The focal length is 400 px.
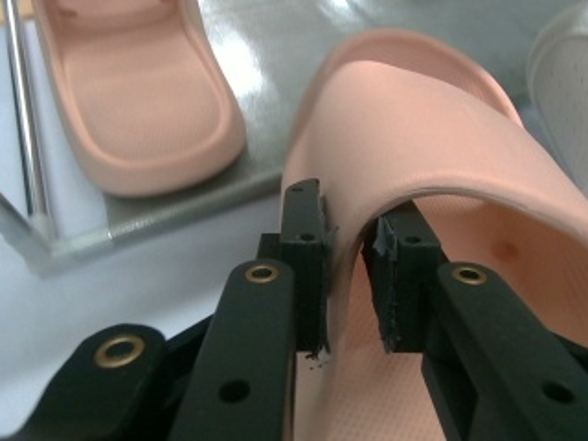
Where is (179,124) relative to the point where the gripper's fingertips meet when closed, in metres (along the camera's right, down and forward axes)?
(-0.068, -0.043, 0.094)

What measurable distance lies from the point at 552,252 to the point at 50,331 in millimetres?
202

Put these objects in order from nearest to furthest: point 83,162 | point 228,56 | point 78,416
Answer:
point 78,416, point 83,162, point 228,56

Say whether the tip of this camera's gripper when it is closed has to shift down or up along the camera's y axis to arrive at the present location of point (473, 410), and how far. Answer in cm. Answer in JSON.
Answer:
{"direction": "down", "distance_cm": 3.7}

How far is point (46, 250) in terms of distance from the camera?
0.184m

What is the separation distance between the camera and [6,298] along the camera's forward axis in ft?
0.607

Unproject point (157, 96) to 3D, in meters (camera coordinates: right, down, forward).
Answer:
(-0.070, -0.064, 0.210)

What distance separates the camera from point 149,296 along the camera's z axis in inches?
7.35

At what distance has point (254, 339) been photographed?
61mm

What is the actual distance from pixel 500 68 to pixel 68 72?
0.281 meters

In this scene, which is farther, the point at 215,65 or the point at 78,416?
the point at 215,65

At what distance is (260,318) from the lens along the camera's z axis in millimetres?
65

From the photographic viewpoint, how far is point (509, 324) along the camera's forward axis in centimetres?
6.1

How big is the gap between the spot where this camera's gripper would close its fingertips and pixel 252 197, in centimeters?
11.6

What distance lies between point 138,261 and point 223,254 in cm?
4.0

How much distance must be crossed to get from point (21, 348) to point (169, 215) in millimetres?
83

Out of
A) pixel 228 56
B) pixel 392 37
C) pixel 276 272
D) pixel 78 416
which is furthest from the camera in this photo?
pixel 228 56

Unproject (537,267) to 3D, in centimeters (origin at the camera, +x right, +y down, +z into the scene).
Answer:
(8.6, 1.7, 13.5)

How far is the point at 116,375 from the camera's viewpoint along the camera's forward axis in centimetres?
5.8

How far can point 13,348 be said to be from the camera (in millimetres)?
174

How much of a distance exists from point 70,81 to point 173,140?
0.237 ft

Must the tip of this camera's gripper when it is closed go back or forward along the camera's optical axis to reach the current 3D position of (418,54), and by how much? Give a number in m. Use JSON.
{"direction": "forward", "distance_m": 0.071}

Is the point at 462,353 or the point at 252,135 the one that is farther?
the point at 252,135

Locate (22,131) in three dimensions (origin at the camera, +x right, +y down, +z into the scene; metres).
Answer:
(-0.153, -0.050, 0.234)

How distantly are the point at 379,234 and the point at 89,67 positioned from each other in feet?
0.669

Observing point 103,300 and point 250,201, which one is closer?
point 103,300

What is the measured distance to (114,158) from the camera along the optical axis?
19.1cm
